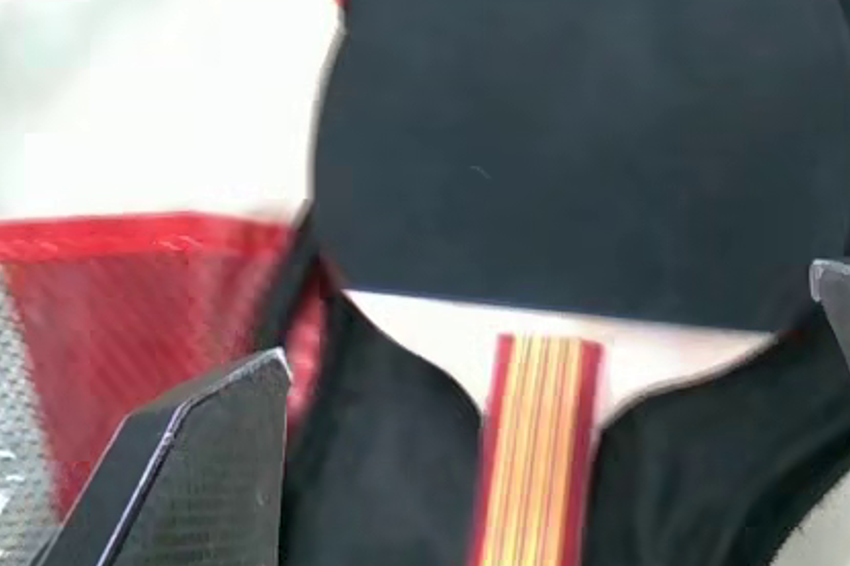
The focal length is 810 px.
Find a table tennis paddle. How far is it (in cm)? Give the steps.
Position in the image: (590, 142)
Edge pixels: (318, 132), (715, 374)
Size in the image = √((715 - 318)² + (374 - 132)²) = 465 px
True size ≈ 12.8 cm
Depth = focal length · true size / size in the image = 810 · 12.8 / 465 = 22.3 cm
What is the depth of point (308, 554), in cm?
19.7
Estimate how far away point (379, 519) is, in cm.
19.7
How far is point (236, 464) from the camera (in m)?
0.087
